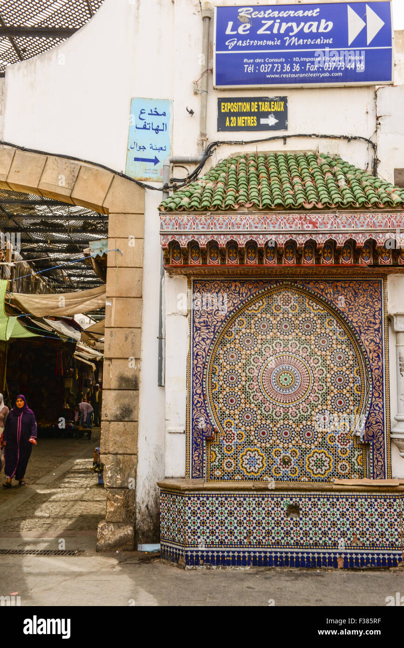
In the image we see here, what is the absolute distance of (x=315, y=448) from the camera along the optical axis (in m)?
6.47

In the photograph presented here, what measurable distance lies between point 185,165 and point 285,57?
2094 millimetres

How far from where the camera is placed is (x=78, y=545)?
7.04 m

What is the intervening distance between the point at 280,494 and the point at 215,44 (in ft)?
20.0

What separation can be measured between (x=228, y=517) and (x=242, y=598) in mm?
1099

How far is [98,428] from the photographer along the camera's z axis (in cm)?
2359

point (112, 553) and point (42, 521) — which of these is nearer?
point (112, 553)

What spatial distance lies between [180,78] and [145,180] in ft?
5.11

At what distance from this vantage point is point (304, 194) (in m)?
6.42

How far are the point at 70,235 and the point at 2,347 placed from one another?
4025mm

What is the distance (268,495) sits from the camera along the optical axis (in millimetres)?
6168

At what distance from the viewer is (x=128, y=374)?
23.1 ft

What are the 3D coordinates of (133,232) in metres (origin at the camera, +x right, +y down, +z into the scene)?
(-0.94, -1.26, 7.31)

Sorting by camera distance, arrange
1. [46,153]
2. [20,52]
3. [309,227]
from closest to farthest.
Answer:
1. [309,227]
2. [46,153]
3. [20,52]

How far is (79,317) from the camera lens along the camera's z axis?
63.4 feet

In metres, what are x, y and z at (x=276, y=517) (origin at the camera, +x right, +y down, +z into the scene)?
(0.86, 2.24, 6.14)

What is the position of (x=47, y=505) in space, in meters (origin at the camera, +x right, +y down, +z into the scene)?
(-2.71, 3.18, 9.29)

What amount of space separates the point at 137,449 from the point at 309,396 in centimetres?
235

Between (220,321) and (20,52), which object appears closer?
(220,321)

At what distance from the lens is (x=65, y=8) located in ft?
29.2

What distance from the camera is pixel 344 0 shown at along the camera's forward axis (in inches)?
295

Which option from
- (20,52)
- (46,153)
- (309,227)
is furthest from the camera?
(20,52)
